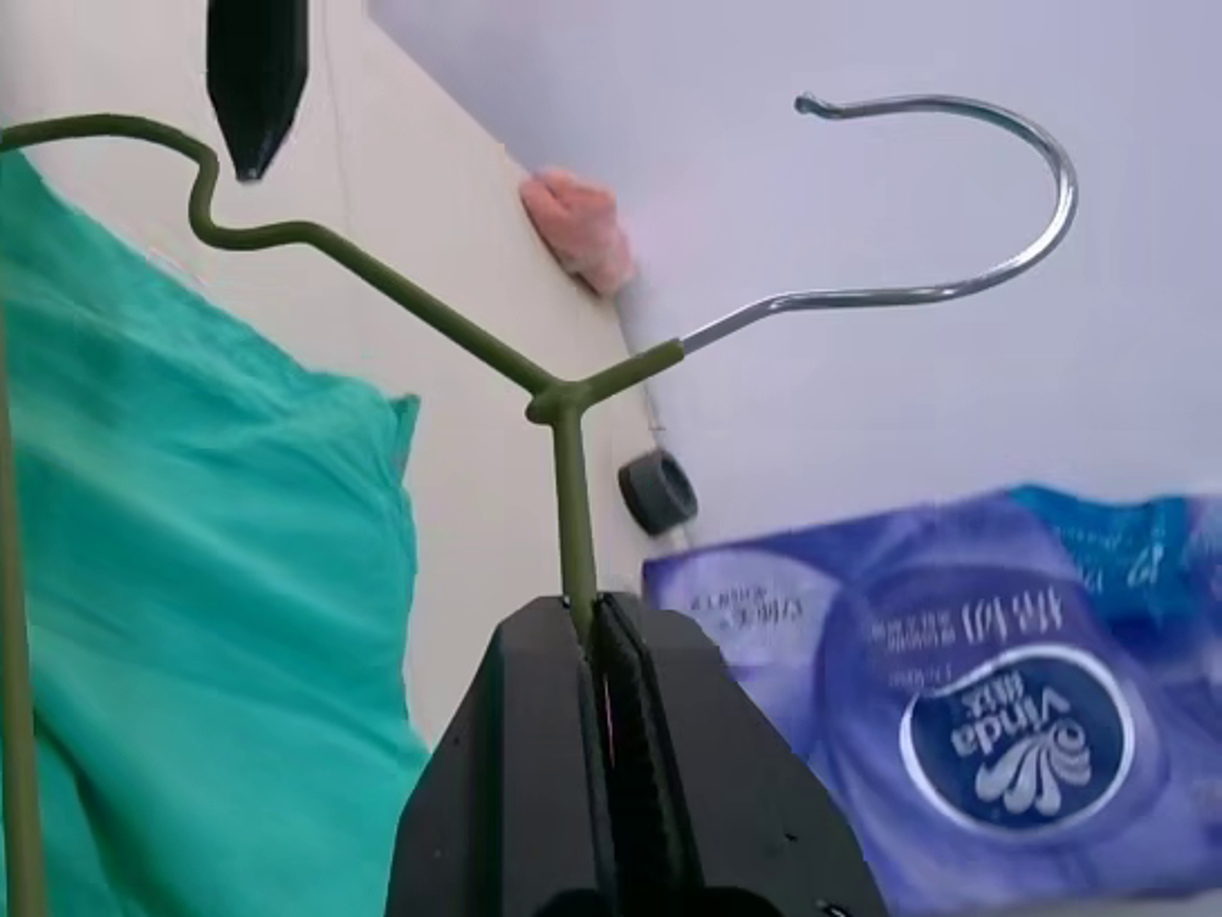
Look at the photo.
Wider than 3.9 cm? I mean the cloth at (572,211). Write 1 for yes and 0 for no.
1

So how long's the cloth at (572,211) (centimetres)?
roughly 13.3 cm

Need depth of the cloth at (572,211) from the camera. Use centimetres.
roughly 76.7 cm

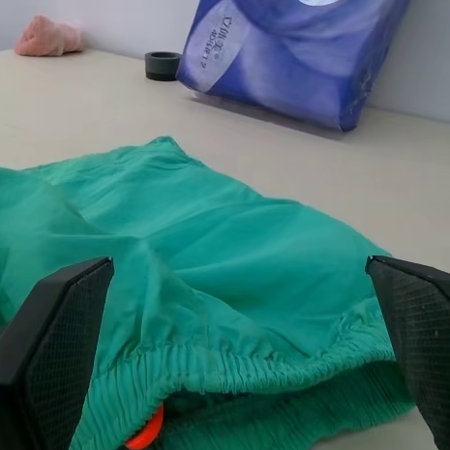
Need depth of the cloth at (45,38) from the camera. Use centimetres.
roughly 70.9 cm

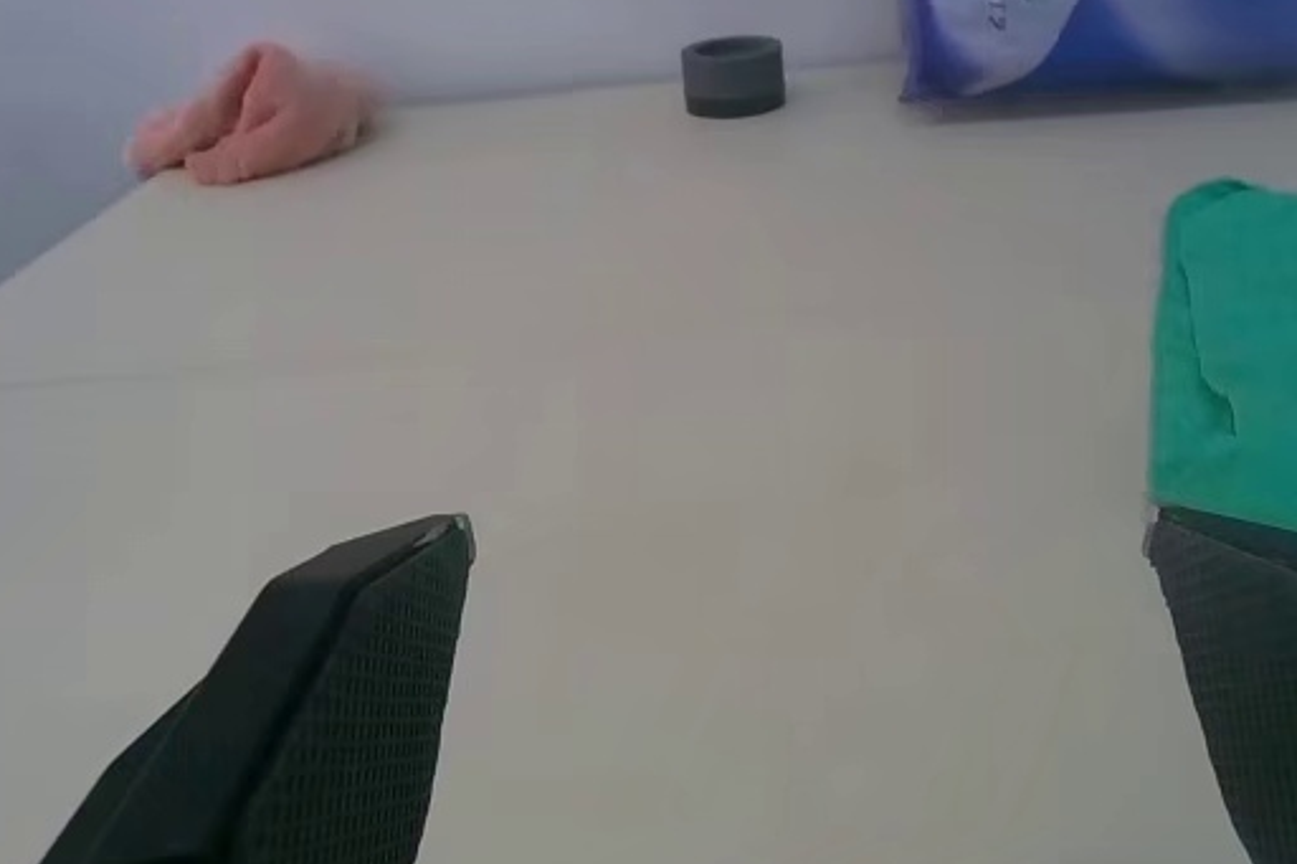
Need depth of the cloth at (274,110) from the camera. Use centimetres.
roughly 57.9 cm

